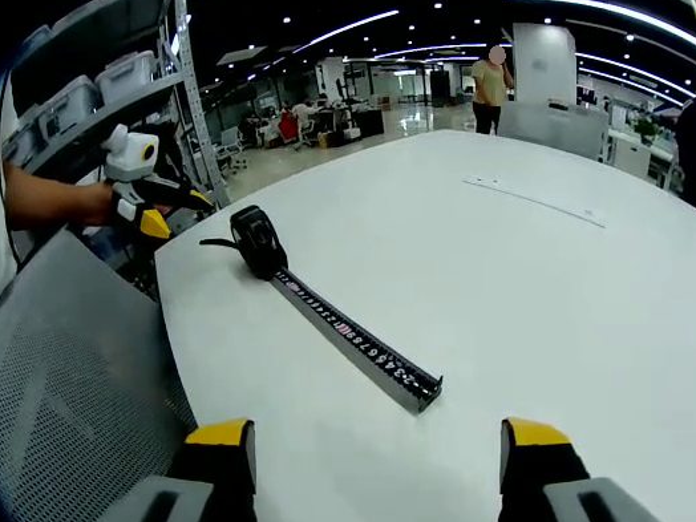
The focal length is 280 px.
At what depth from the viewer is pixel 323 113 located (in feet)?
15.654

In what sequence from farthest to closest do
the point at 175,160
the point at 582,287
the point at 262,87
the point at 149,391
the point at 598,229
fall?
the point at 262,87, the point at 175,160, the point at 598,229, the point at 582,287, the point at 149,391

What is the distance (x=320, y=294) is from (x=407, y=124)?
529.4 cm

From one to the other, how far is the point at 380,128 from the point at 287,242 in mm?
5227

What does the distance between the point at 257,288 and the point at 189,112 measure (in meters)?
0.970

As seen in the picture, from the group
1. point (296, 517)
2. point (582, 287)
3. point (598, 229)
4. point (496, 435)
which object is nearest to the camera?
point (296, 517)

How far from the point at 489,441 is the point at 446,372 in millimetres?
68

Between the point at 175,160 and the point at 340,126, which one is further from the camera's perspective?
the point at 340,126

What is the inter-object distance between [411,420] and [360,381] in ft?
0.175

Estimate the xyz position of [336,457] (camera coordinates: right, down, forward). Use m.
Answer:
(-0.012, 0.136, 0.162)

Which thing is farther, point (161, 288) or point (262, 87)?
point (262, 87)

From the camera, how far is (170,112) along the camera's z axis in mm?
1247

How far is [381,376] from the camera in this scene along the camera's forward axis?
0.662ft

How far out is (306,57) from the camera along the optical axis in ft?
17.511

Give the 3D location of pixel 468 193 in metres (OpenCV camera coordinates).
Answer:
(0.217, -0.130, 0.475)

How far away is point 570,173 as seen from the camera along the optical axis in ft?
1.753

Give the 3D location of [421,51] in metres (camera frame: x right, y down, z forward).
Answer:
(1.541, -5.084, 5.177)

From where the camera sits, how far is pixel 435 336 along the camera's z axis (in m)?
0.233

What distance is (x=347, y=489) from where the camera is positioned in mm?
141

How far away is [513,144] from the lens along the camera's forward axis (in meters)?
0.799

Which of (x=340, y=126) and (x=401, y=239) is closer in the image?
(x=401, y=239)

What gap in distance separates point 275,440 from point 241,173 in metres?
5.045

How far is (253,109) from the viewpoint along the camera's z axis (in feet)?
18.320
